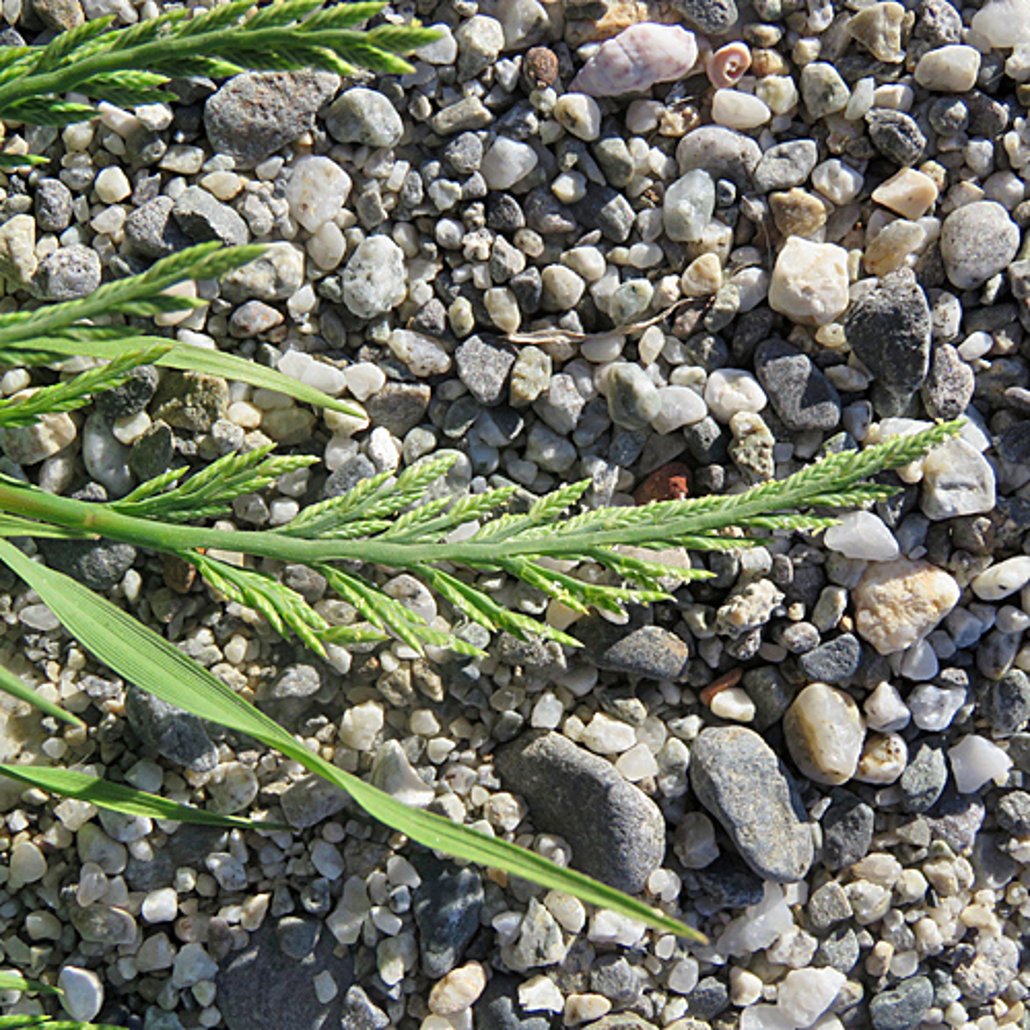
Compute the real length of the smooth rounded stone at pixel (586, 808).
-> 2.0 cm
depth of the smooth rounded stone at pixel (586, 808)
A) 7.8 cm
B) 16.1 cm
-> B
how long the seashell fragment at pixel (637, 60) is?
-> 1.4 cm
How much is the distance from the seashell fragment at pixel (637, 60) to the brown pebble at pixel (664, 485)?
A) 3.0 cm
B) 4.5 cm
-> B
the seashell fragment at pixel (637, 60), width
-> 0.7 cm
